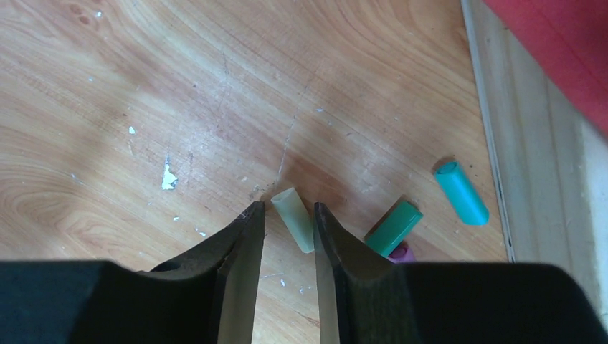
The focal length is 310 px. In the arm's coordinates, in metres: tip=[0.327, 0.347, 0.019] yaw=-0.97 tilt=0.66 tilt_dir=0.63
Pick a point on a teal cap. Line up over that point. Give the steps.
Teal cap: pixel (467, 204)
Where the gripper would land: (288, 210)
Error right in the image ~ 0.082 m
Error up in the image ~ 0.006 m
Image right, in the arm's axes = (cos(yaw), sin(yaw)) = (cos(-0.97), sin(-0.97)) = (0.565, -0.825)
Image up, in the arm's axes = (-sin(yaw), cos(yaw)) = (0.825, 0.565)
Move = error right * image right + error up * image up = 0.082 * (0.565, -0.825) + 0.006 * (0.825, 0.565) = (0.051, -0.064) m
New position = tip + move = (0.327, 0.347) + (0.051, -0.064) = (0.378, 0.283) m
Length of the move = sqrt(0.051**2 + (-0.064)**2) = 0.082 m
Lined up already (within 0.02 m)? 0.082 >= 0.02, so no
